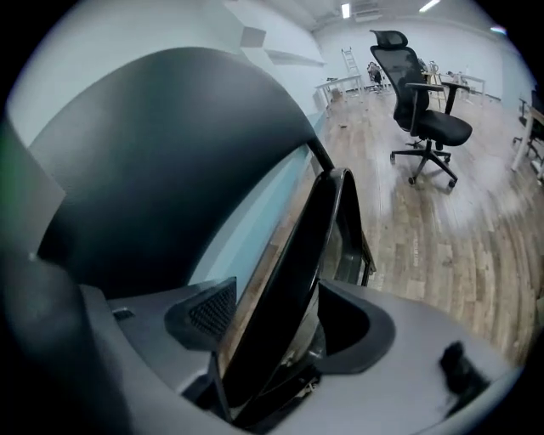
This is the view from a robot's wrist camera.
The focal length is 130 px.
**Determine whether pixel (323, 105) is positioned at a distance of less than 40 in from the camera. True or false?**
False

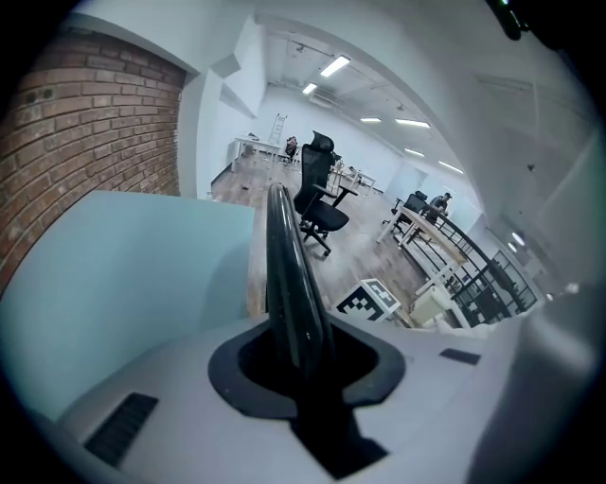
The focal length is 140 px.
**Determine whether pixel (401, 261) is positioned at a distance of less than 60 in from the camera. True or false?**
False

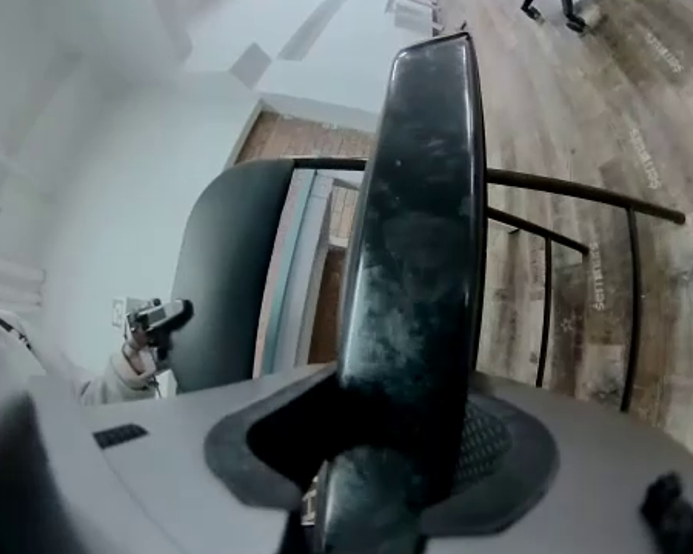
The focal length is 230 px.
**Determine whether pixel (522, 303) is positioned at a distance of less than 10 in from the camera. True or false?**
False

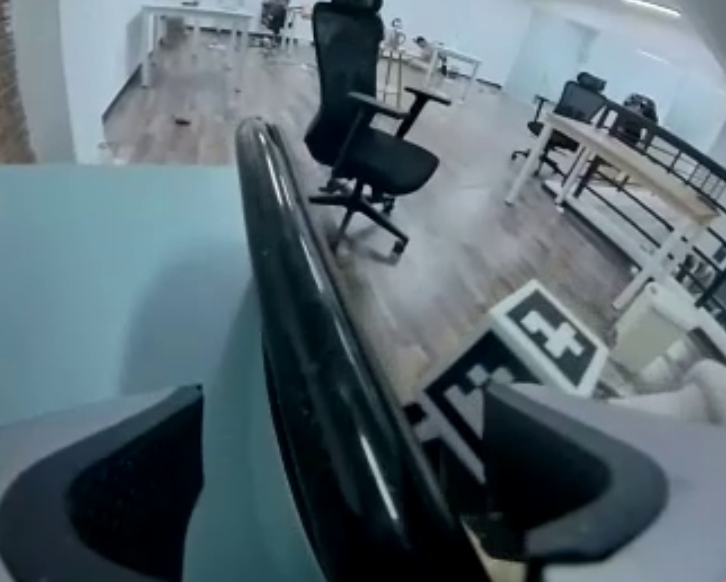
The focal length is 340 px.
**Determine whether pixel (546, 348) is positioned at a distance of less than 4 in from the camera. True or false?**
False

